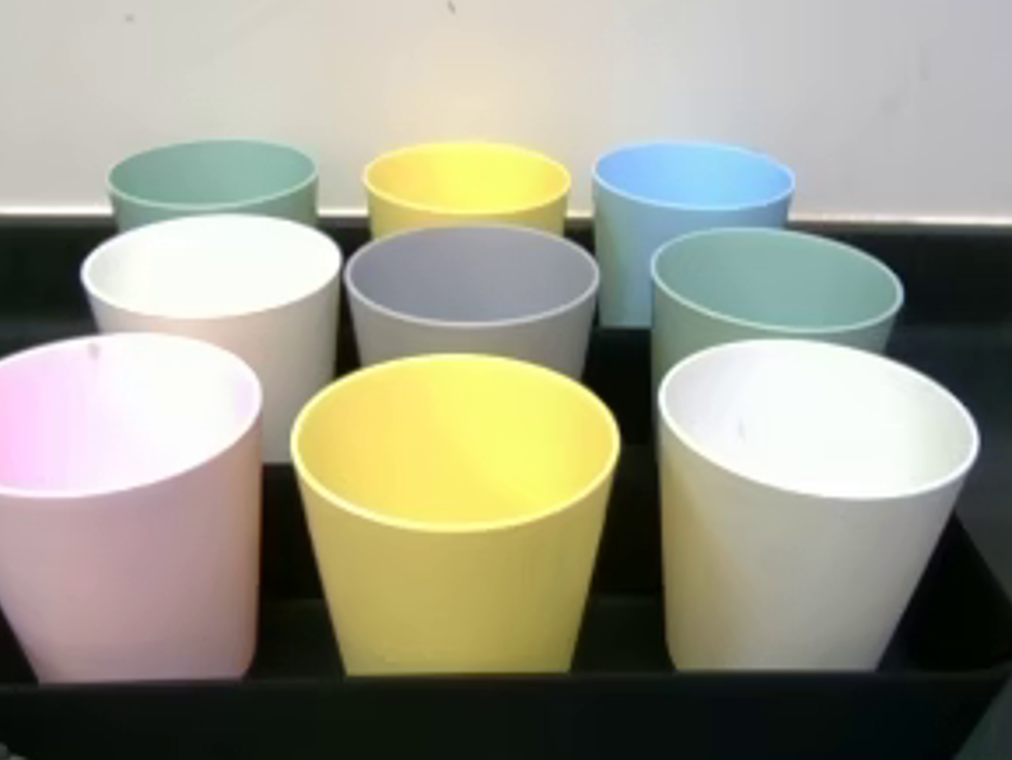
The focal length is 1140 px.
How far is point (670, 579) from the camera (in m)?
0.291
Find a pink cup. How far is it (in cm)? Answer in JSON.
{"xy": [96, 506], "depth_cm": 24.7}
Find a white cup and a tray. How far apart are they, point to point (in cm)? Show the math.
White cup: pixel (814, 506), depth: about 24.7 cm
Tray: pixel (477, 719), depth: about 26.8 cm
Difference in the image plane: about 9.0 cm
Depth difference = 26.8 - 24.7 = 2.1 cm
Total distance = sqrt(difference in the image plane^2 + depth difference^2) = sqrt(9.0^2 + 2.1^2) = 9.2 cm
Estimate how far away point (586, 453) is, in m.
0.277
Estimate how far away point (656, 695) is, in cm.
26.3
